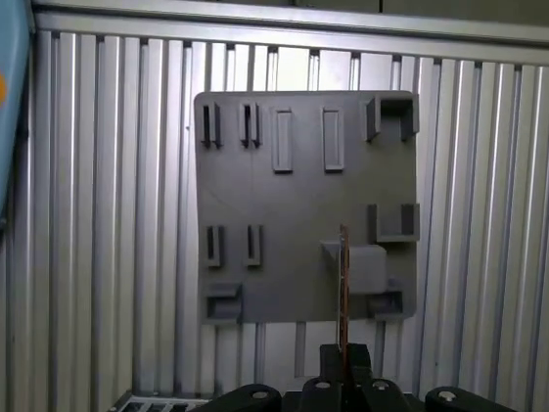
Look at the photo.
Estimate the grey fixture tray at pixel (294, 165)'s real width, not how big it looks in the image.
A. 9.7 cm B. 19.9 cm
B. 19.9 cm

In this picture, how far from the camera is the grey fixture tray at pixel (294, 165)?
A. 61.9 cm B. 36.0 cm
B. 36.0 cm

